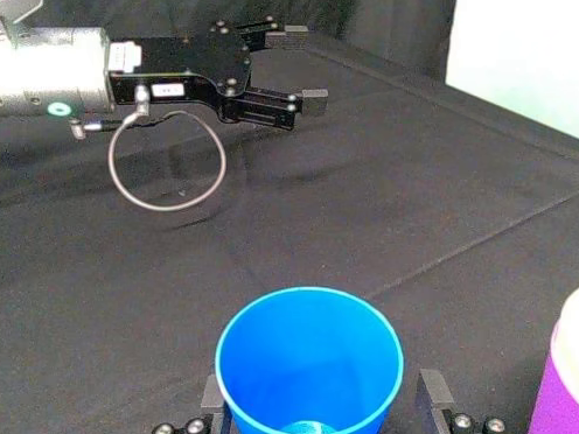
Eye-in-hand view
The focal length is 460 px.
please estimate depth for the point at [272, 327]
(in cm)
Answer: Roughly 17.9 centimeters.
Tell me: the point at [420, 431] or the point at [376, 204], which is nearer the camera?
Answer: The point at [420, 431], it seems.
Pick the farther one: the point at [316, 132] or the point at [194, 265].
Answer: The point at [316, 132] is farther.
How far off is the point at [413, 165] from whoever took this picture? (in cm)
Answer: Estimated at 41.6 centimeters.
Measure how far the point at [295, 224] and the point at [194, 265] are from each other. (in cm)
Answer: They're about 8.3 centimeters apart.
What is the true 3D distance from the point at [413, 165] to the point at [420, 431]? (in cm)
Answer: Best guess: 25.7 centimeters.
